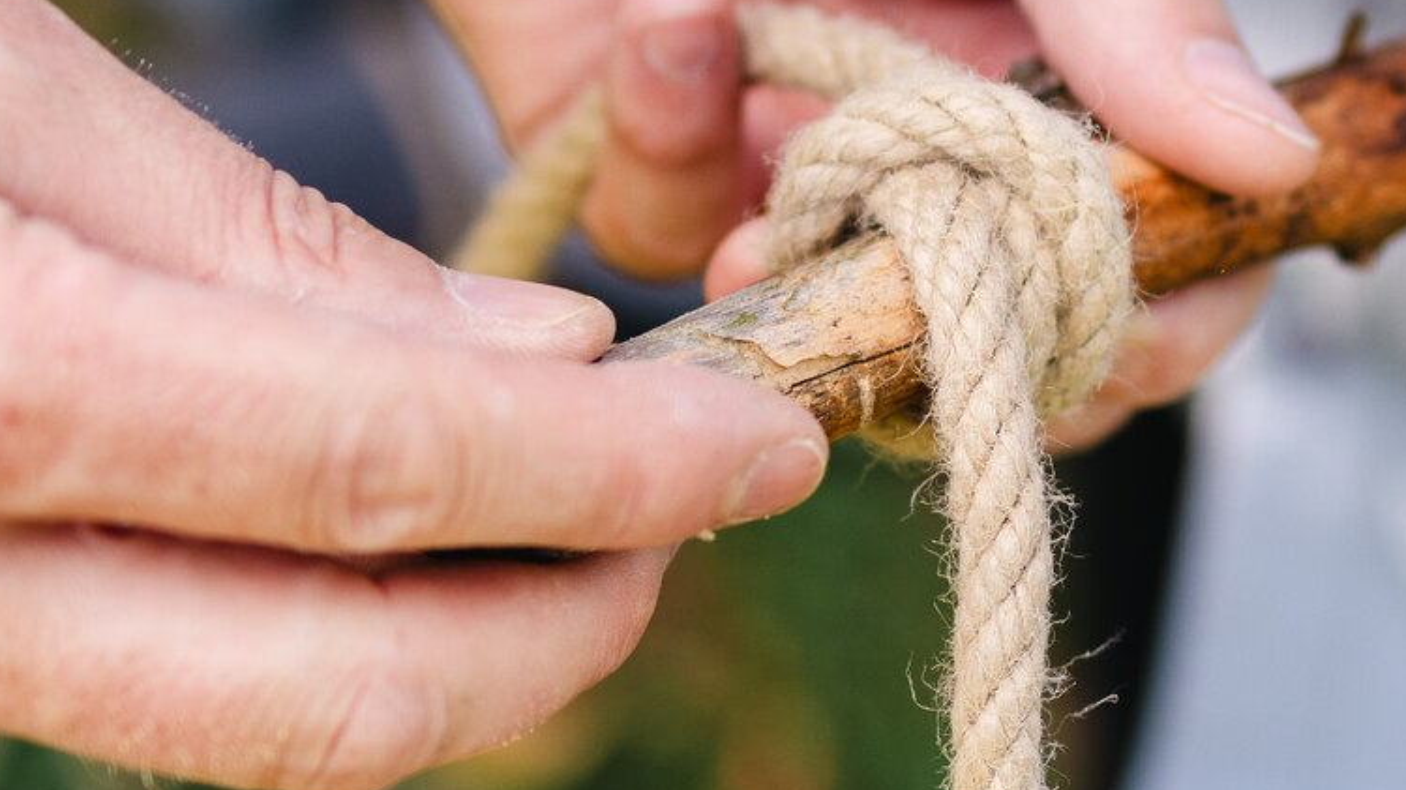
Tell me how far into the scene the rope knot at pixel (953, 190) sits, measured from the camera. 11.2 inches
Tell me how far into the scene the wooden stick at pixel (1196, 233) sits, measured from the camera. 12.2 inches
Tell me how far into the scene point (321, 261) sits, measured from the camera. 10.1 inches
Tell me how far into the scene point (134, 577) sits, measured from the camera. 9.6 inches
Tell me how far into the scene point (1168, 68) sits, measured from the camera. 11.9 inches
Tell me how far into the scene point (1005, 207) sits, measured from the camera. 11.1 inches
